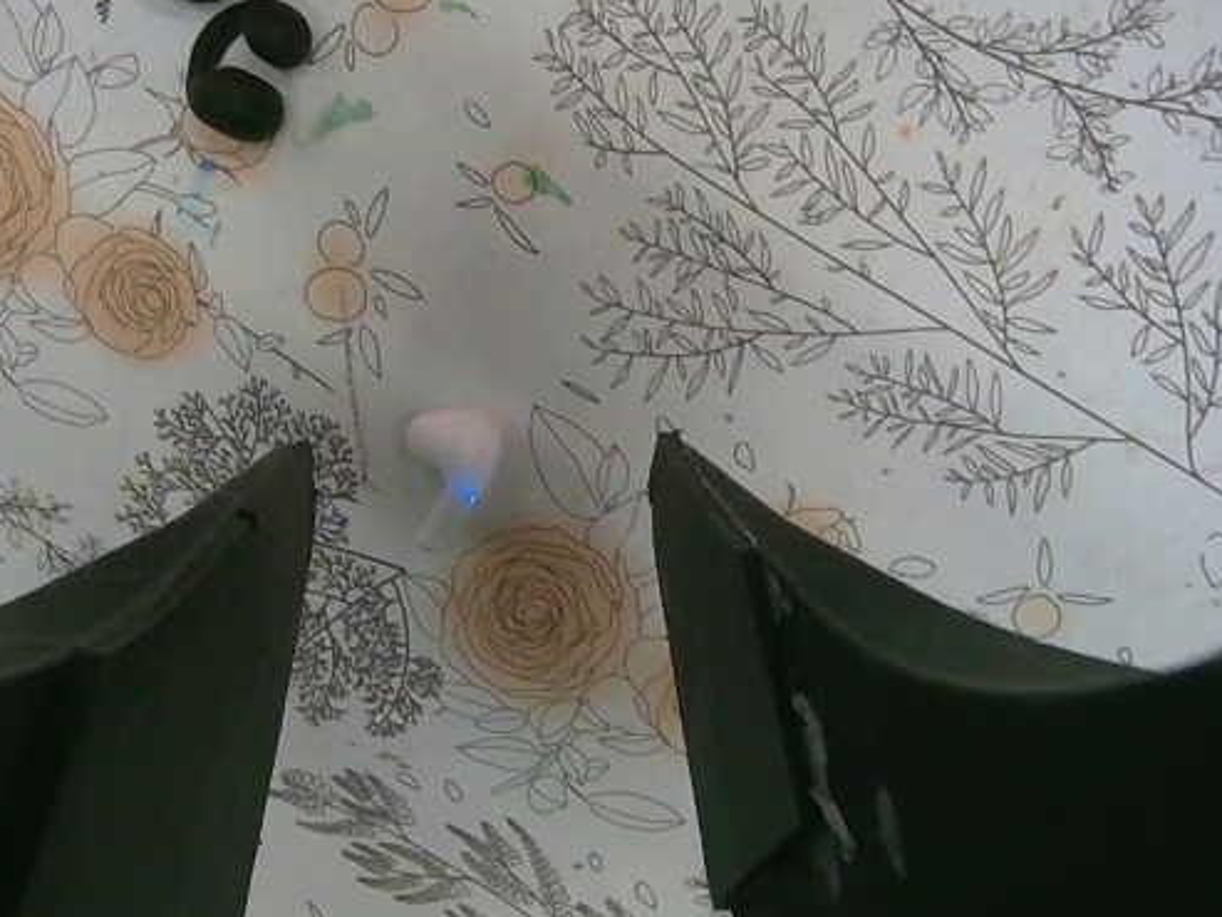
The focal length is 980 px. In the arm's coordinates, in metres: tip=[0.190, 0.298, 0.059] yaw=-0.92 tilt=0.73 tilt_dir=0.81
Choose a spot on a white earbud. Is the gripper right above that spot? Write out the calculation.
White earbud: pixel (454, 442)
Spot straight below the gripper: (518, 401)
Gap right in the image ≈ -0.013 m
Gap up in the image ≈ -0.009 m
Image right, in the arm's axes = (cos(yaw), sin(yaw)) = (cos(-0.92), sin(-0.92)) = (0.606, -0.796)
Image up, in the arm's axes = (-sin(yaw), cos(yaw)) = (0.796, 0.606)
Move = gap right × image right + gap up × image up = -0.013 × (0.606, -0.796) + (-0.009) × (0.796, 0.606) = (-0.015, 0.005) m
Goal = tip + move = (0.190, 0.298) + (-0.015, 0.005) = (0.175, 0.303) m
Distance to move = √((-0.015)² + 0.005²) = 0.016 m
Lined up (within 0.02 m)? 0.016 < 0.02, so yes
